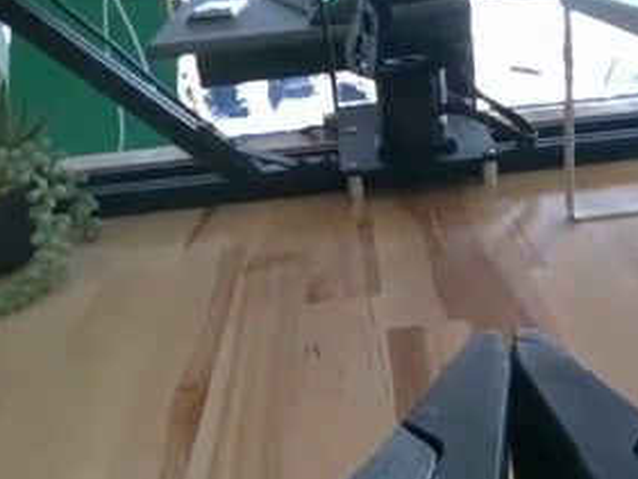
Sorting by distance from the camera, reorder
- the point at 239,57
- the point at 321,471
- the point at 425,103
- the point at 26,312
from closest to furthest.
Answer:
the point at 321,471
the point at 26,312
the point at 425,103
the point at 239,57

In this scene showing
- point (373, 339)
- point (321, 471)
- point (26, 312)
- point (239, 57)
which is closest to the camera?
point (321, 471)

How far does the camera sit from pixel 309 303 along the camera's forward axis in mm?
432

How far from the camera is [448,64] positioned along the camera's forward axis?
22.09 inches

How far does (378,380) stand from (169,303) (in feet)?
0.528

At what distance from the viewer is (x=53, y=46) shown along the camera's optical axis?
1.835ft

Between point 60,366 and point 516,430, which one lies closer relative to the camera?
point 516,430

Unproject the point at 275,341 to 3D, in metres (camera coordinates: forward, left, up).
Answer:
(0.398, 0.021, -0.054)

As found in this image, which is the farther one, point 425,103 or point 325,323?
point 425,103

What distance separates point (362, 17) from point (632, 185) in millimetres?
244

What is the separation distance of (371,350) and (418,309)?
0.044m

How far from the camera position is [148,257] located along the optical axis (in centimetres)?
52.5

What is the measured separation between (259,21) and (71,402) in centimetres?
82.0

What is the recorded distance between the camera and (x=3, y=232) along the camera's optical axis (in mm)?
503

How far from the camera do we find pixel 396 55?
0.551 metres

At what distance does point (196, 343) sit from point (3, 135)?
0.220 m

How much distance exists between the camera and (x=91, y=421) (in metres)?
0.357

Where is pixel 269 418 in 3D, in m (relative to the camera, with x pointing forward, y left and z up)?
(0.337, 0.021, -0.080)

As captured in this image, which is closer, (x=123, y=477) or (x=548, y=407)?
(x=548, y=407)

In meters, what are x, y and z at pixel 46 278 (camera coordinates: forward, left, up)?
(0.494, 0.167, -0.024)

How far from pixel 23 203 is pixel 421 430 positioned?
1.561 ft

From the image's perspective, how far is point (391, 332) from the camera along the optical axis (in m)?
0.389

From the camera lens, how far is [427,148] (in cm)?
57.9
